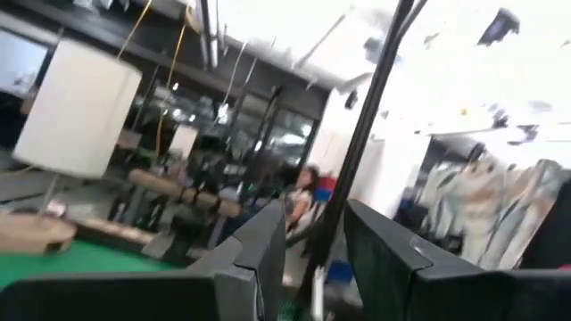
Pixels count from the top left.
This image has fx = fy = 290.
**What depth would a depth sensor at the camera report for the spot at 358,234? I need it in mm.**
The depth is 88 mm.

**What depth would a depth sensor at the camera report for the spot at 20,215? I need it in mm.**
The depth is 617 mm.

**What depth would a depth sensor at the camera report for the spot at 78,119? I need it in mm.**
The depth is 603 mm.

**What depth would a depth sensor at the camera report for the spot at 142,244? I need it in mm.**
The depth is 721 mm.

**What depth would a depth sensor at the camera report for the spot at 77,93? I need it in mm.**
The depth is 594 mm.

